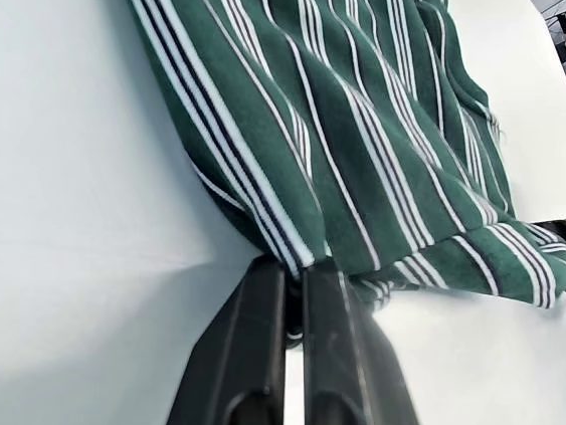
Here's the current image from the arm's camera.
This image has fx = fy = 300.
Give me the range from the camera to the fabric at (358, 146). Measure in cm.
12.8
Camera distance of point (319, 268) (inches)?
3.1
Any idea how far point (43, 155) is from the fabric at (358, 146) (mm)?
106
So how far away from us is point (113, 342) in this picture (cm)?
8.0
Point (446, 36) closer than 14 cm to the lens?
No
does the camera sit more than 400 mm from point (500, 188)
No
